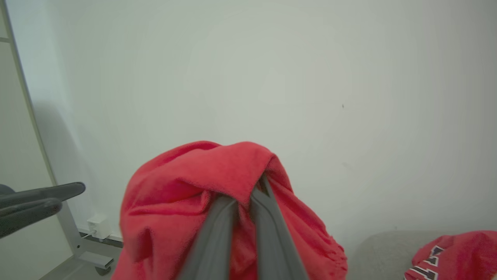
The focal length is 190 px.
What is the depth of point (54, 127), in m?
0.819
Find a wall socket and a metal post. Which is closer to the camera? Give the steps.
Wall socket: at (99, 226), depth ≈ 84.4 cm
Metal post: at (69, 227), depth ≈ 73.3 cm
Comparison: 73.3 < 84.4
Closer: metal post
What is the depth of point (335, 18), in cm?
41.5
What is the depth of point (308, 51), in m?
0.451
